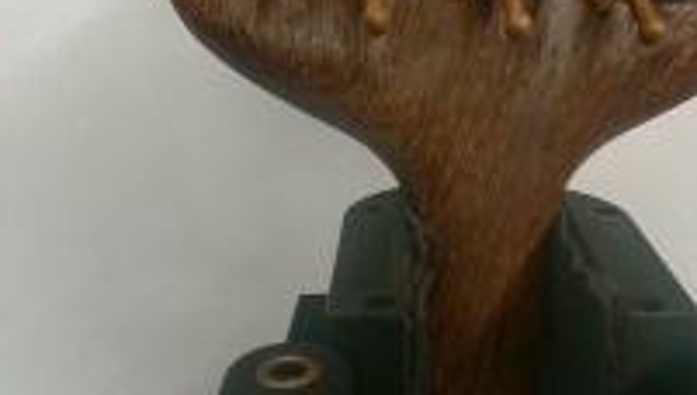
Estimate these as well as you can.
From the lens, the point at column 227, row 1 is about 8.6cm away.
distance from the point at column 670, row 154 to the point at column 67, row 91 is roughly 20.1cm
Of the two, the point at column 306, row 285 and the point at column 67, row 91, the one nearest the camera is the point at column 306, row 285.
